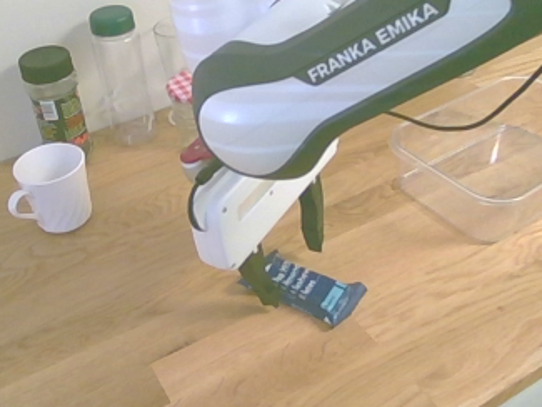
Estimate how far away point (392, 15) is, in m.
0.33
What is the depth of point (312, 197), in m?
0.67
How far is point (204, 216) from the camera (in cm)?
54.6
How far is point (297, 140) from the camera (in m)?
0.40
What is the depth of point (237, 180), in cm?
55.4
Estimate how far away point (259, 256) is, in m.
0.61
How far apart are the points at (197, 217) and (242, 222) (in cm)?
4.6
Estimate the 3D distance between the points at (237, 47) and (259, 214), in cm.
21.3
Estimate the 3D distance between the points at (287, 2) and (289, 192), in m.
0.21
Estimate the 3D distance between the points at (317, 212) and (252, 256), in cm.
11.1
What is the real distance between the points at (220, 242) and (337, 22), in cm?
25.3
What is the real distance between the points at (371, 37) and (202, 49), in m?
0.19
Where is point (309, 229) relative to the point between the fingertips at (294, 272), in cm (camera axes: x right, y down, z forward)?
1.7, -4.5, 0.8
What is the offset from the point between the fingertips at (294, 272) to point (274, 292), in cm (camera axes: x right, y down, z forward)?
-2.3, 1.3, -4.6
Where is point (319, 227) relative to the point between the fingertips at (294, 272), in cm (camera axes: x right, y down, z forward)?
2.6, -4.7, 0.1
